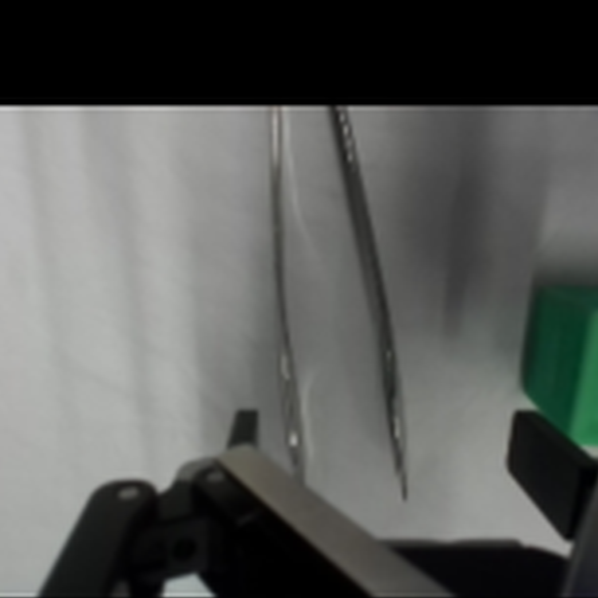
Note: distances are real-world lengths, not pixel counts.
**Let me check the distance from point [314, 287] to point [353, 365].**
45 mm

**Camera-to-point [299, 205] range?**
231 mm

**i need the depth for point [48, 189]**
242 mm

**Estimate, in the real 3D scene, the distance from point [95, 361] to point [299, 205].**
139 mm

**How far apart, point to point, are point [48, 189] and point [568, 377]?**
254 mm

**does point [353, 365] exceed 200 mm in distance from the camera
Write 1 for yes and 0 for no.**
1

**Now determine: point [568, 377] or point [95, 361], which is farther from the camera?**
point [95, 361]

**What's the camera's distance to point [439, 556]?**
80 mm

